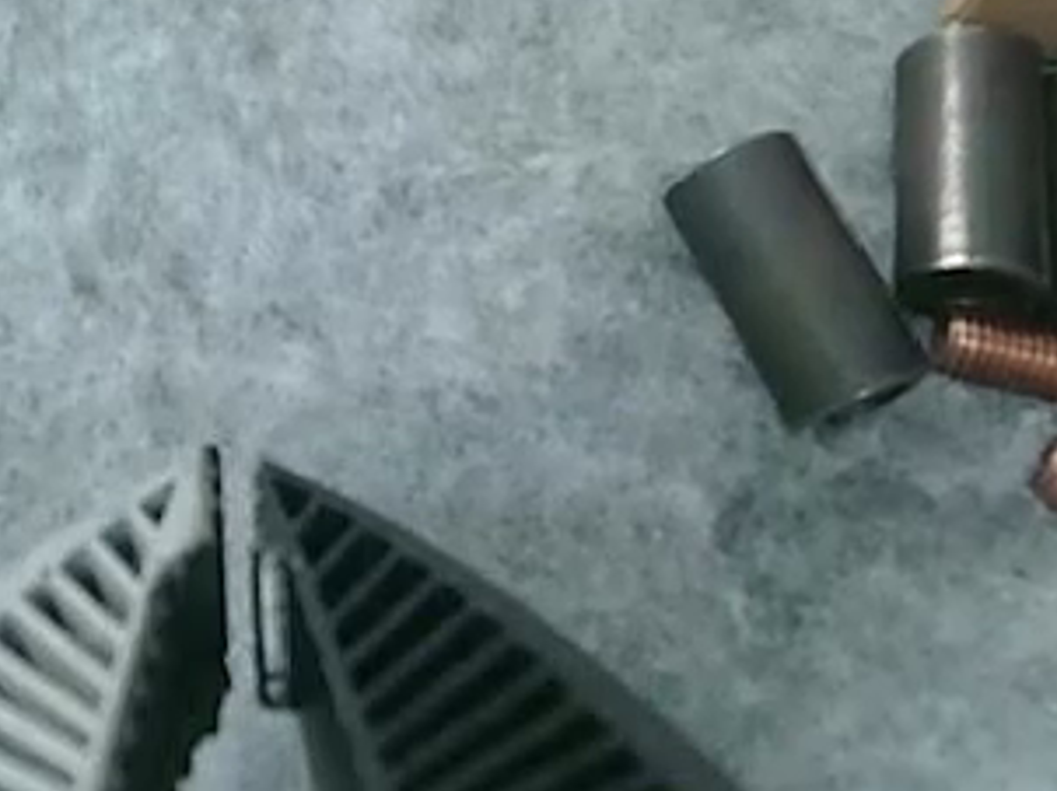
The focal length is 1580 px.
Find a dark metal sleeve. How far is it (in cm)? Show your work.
Position in the image: (827, 344)
Opposite edges: (724, 155), (863, 403)
Size in the image = sqrt((863 - 724)**2 + (403 - 155)**2) = 284 px
Actual size ~ 3.1 cm
Distance from the camera = focal length * actual size / size in the image = 1580 * 3.1 / 284 = 17.2 cm
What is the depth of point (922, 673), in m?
0.178
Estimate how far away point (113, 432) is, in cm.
17.5
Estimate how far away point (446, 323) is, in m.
0.185
